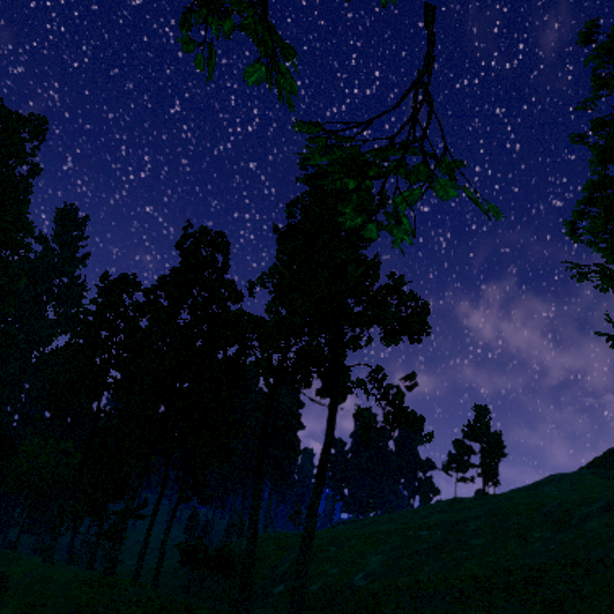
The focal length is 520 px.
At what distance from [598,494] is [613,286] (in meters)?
36.4

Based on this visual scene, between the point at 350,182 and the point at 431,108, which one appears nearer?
the point at 431,108

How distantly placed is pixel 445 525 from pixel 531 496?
1095 centimetres

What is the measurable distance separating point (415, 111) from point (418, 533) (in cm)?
5009

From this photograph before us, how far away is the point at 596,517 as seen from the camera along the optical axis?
3979 centimetres

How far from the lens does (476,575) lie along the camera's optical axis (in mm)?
32873

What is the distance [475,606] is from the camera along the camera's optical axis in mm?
29848

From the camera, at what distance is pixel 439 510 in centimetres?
5422

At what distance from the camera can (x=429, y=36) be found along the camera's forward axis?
83.2 inches

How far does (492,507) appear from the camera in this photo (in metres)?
48.3

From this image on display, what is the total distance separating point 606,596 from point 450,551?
13594 mm

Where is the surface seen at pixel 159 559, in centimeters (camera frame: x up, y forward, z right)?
(-2473, 4798, -1454)

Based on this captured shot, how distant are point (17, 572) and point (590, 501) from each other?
46490mm

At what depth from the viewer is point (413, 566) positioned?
39175 millimetres

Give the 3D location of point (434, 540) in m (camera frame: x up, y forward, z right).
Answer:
(-19.08, 43.54, 10.01)

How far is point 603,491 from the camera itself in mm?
47553

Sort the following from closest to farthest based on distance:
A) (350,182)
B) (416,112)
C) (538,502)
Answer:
(416,112)
(350,182)
(538,502)

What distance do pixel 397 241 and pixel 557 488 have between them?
62.1 metres

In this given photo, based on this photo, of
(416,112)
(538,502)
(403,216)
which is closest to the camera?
(416,112)

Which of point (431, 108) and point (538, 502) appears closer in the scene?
point (431, 108)

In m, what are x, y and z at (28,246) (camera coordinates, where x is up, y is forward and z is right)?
(6.71, 53.01, -30.50)

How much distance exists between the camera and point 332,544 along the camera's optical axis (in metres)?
46.8

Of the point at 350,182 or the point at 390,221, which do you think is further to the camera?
the point at 350,182
